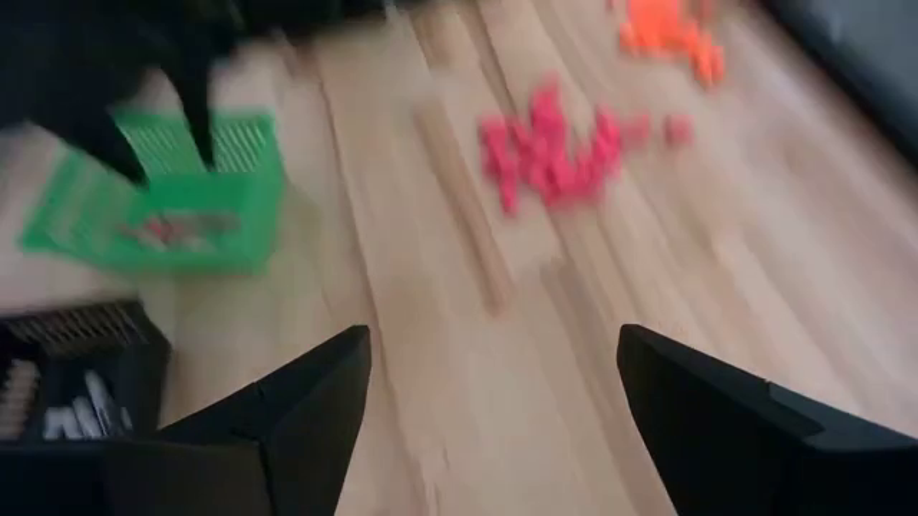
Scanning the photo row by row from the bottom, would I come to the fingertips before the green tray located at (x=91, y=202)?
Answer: yes
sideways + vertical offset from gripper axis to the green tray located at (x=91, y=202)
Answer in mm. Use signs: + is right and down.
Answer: [-280, 22]
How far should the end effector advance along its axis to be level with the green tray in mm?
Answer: 236
